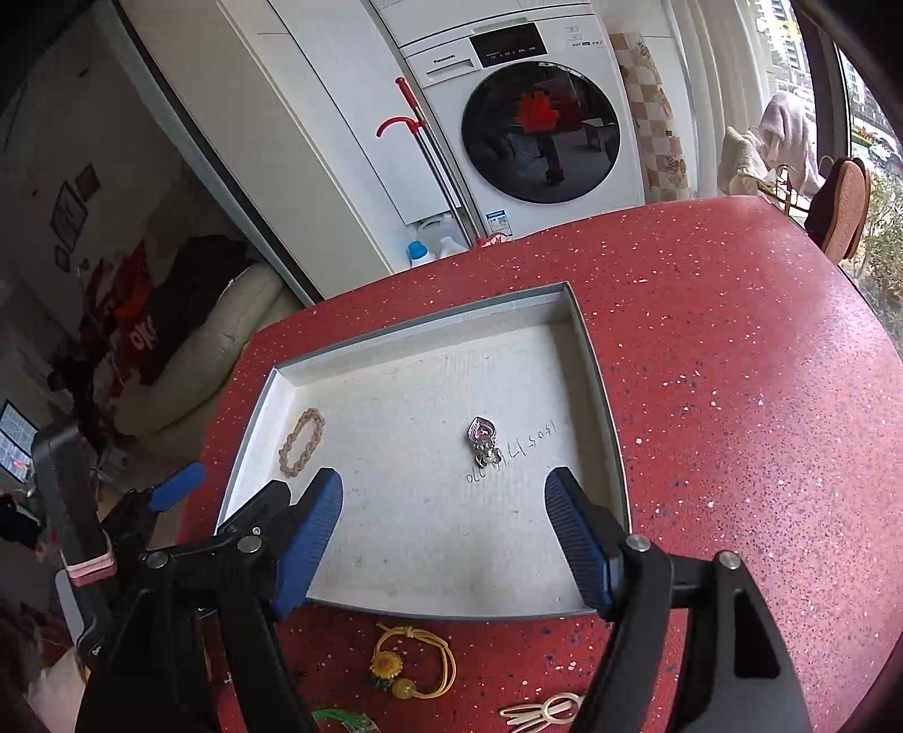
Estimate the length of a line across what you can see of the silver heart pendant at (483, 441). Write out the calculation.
Real size ≈ 3.3 cm
Edge pixels: (476, 416), (490, 464)
Apparent size = sqrt((490 - 476)^2 + (464 - 416)^2) = 50 px
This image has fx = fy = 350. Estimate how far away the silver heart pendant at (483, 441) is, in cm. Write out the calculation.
Depth = focal length * real size / apparent size = 350 * 3.3 / 50 = 23.1 cm
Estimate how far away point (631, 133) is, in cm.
75.3
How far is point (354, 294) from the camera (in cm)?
42.4
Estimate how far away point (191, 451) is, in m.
1.101
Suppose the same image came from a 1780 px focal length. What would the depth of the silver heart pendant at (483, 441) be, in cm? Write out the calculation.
Depth = focal length * real size / apparent size = 1780 * 3.3 / 50 = 117.5 cm
